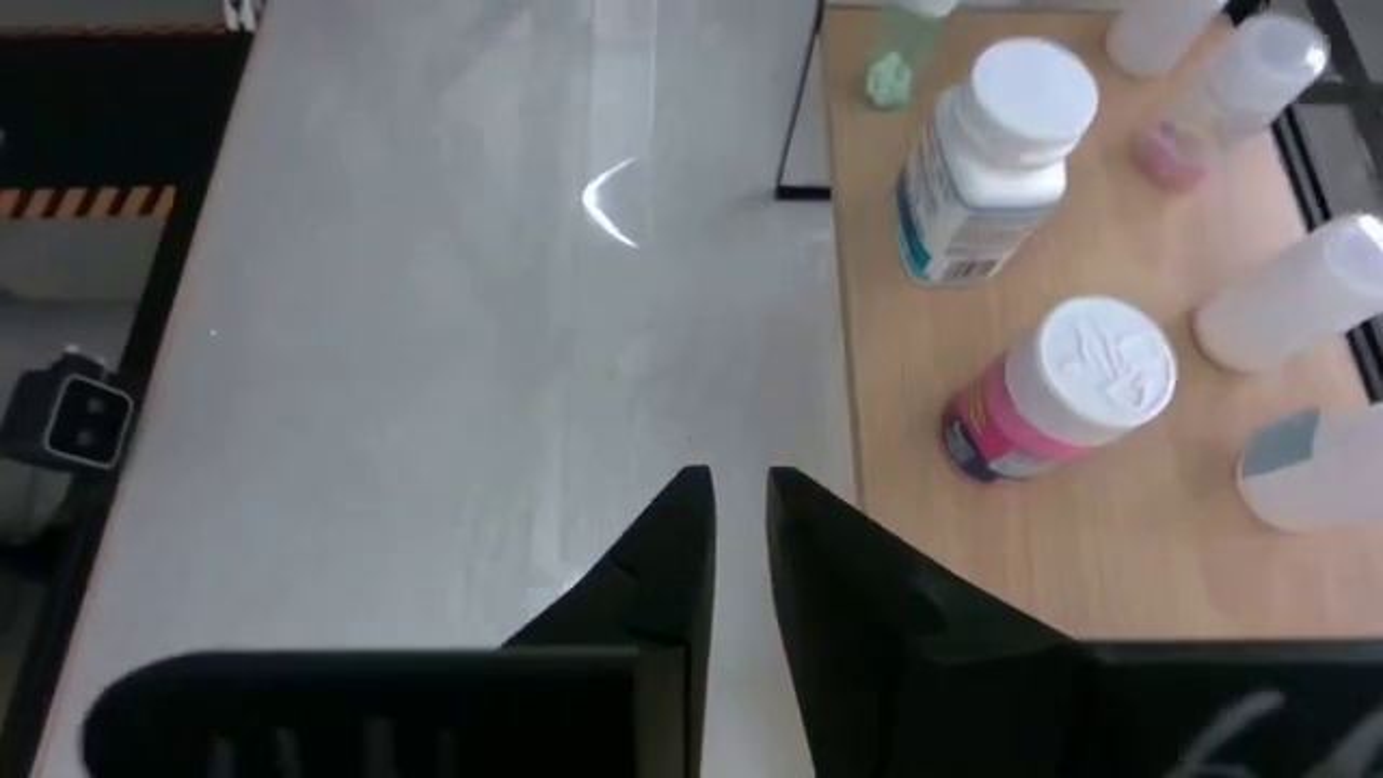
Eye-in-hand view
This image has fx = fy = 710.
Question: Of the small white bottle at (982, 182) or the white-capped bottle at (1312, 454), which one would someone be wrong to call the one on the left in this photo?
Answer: The white-capped bottle

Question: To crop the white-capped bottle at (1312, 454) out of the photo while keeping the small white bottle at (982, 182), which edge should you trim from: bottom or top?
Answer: Bottom

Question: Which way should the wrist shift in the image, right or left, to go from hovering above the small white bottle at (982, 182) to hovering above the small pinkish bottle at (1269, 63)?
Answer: Right

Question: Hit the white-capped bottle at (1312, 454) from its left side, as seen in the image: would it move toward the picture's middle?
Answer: No

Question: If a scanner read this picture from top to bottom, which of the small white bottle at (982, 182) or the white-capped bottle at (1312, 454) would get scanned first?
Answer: The small white bottle

